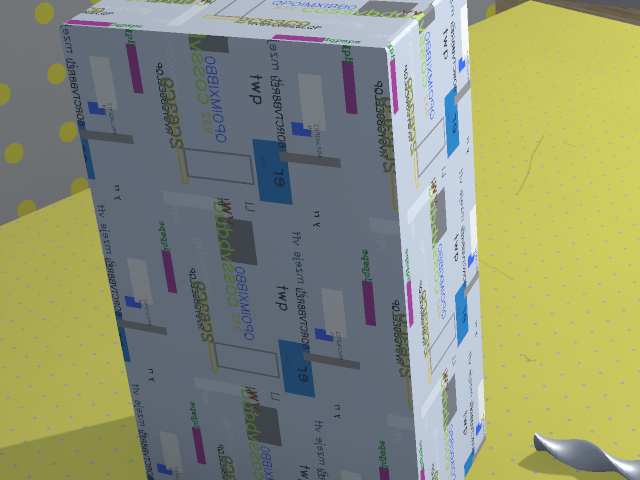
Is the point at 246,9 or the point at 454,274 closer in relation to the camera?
the point at 246,9

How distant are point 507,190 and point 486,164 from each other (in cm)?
2.9

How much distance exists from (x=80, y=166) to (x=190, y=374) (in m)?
0.306

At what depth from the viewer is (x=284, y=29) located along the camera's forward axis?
34.8 cm

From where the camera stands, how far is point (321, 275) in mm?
371

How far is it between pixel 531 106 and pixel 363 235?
1.149ft

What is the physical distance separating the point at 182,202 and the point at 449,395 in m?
0.101

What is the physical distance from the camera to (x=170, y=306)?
401mm

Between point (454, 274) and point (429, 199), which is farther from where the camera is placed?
point (454, 274)

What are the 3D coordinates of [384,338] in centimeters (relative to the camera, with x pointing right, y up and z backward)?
(1.8, -2.7, -37.2)

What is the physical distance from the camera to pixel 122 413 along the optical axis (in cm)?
48.4

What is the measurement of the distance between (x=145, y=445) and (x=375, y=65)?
166 millimetres

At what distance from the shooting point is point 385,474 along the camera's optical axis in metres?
0.396

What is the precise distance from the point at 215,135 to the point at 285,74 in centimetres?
3.0

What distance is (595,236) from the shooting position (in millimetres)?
564

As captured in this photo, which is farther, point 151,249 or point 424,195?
point 151,249

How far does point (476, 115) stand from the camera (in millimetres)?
684

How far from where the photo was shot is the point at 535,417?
0.459 meters

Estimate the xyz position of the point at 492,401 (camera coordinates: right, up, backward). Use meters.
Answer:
(0.060, -0.056, -0.470)

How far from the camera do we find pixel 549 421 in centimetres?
45.7

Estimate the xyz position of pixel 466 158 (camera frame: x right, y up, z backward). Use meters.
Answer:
(0.043, 0.024, -0.394)
